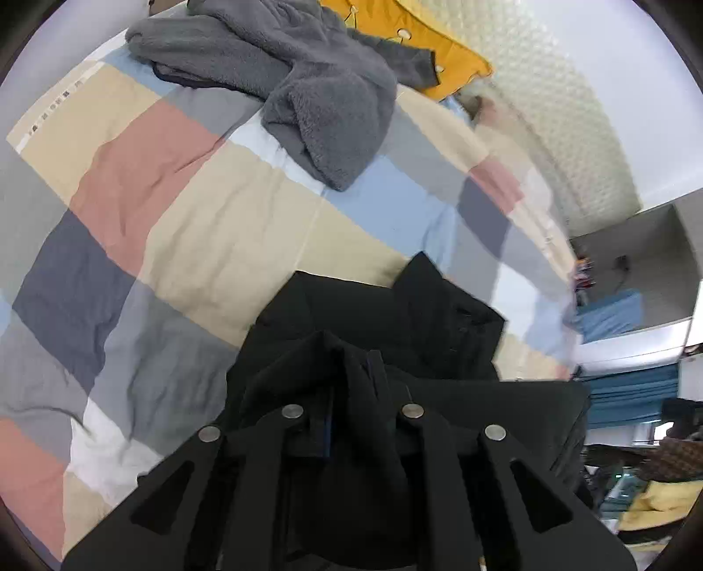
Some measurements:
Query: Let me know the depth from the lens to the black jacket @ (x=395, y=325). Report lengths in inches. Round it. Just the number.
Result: 12
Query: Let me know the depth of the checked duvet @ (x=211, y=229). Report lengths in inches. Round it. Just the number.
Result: 11
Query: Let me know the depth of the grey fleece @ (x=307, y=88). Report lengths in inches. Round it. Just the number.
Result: 12
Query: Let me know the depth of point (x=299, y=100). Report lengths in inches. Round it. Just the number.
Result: 12
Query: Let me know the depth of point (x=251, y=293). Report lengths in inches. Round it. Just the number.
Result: 11
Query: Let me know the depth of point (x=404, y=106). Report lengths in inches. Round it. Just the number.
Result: 19
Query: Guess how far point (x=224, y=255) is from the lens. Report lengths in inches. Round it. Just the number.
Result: 11
